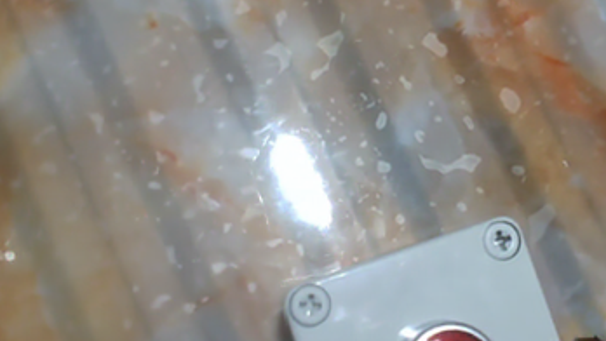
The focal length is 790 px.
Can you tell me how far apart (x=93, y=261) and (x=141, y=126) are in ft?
0.179

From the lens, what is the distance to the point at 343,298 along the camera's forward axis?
0.224m

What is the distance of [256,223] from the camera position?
0.311 meters

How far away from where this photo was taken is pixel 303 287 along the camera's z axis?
0.735 feet

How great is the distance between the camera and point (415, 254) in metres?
0.227

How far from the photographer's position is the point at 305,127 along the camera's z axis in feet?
1.043

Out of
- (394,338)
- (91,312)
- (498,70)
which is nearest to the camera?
(394,338)

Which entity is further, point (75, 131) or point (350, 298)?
point (75, 131)

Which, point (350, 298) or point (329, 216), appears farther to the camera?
point (329, 216)

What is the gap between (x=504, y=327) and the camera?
8.81 inches

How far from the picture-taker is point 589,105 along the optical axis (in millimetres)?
324

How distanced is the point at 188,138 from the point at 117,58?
0.042m

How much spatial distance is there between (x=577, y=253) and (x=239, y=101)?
0.151m

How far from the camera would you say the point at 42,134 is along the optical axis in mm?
314

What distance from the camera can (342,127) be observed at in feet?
1.045

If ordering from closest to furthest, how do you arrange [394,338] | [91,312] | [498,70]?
[394,338] → [91,312] → [498,70]

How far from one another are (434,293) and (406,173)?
99 mm

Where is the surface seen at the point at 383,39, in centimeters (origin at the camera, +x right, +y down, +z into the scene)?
(3.4, -5.5, 32.5)

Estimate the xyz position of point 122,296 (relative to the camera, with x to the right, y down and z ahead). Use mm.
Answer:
(-67, 47, 305)

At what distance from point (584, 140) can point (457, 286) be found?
0.427 feet

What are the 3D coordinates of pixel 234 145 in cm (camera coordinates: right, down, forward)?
(-2.7, -1.0, 31.6)

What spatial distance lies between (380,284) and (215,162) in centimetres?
11.2

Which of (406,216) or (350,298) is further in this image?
(406,216)
